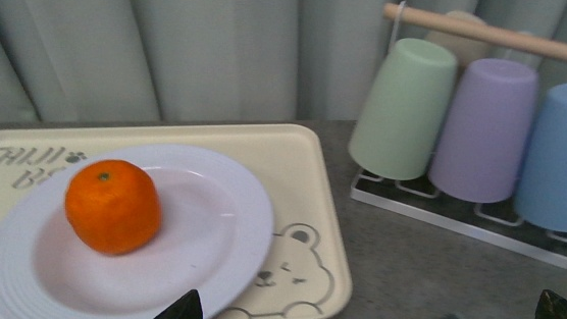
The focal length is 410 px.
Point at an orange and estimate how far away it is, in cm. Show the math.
Position in the image: (112, 207)
Edge pixels: (91, 164), (134, 249)
Span in the image = sqrt((134 - 91)**2 + (249 - 164)**2) = 95 px
Real span ~ 7.7 cm
Depth = focal length * real span / span in the image = 410 * 7.7 / 95 = 33.2 cm
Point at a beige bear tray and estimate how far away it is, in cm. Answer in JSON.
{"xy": [307, 291], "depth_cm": 34.6}
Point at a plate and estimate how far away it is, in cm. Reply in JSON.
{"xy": [73, 299], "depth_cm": 31.0}
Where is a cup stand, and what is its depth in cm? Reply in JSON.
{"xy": [495, 224], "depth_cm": 41.4}
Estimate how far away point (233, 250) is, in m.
0.34
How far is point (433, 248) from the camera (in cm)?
40.0
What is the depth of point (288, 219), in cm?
40.7
